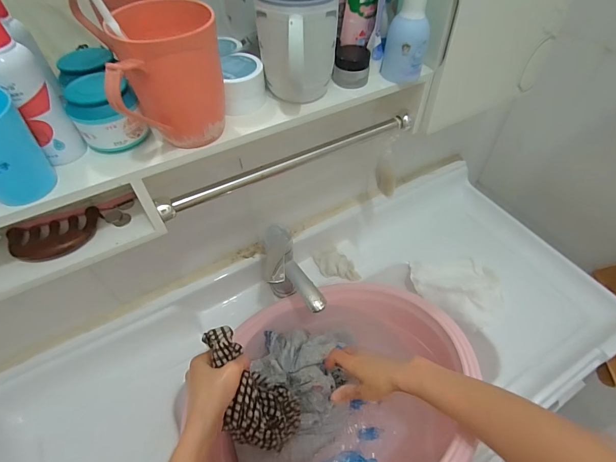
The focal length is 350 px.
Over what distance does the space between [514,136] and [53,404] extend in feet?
3.49

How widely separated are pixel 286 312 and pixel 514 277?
1.548 ft

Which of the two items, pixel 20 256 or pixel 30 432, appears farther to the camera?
pixel 30 432

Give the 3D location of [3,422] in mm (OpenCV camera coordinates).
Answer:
(-464, 291, 548)

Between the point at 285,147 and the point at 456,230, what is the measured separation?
467 mm

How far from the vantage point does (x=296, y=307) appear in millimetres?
688

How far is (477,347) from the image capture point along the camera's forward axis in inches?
25.16

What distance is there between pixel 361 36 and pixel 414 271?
0.47 metres

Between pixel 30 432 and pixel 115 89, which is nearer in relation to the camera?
pixel 115 89

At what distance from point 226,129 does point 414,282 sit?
49.8 centimetres

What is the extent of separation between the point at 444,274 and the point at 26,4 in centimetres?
97.0

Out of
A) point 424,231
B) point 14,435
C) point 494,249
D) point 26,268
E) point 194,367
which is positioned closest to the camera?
point 26,268

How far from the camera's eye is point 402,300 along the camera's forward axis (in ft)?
2.01

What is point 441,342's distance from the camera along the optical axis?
526mm

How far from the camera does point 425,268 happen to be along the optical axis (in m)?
0.74

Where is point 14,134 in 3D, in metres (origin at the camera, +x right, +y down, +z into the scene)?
(-0.234, -0.077, 0.286)

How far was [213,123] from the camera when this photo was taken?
35.1 cm

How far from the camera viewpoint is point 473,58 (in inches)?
21.90

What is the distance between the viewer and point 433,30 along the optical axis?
1.442 ft

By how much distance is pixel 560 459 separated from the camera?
276 millimetres

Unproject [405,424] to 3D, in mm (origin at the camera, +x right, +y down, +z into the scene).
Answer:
(155, 305, 556)

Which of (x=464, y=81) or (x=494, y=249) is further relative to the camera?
(x=494, y=249)

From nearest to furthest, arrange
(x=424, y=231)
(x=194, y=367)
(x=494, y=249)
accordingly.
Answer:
(x=194, y=367), (x=494, y=249), (x=424, y=231)
